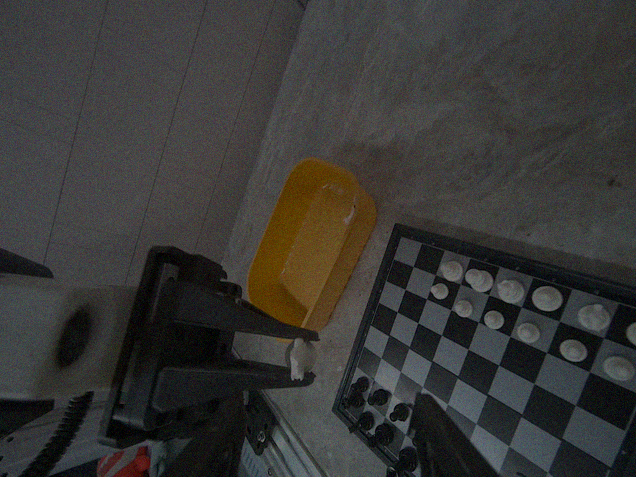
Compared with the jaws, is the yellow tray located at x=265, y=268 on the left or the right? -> Relative to the gripper, the yellow tray located at x=265, y=268 is on the left.
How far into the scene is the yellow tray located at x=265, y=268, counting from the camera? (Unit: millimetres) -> The yellow tray located at x=265, y=268 is at a depth of 477 mm.
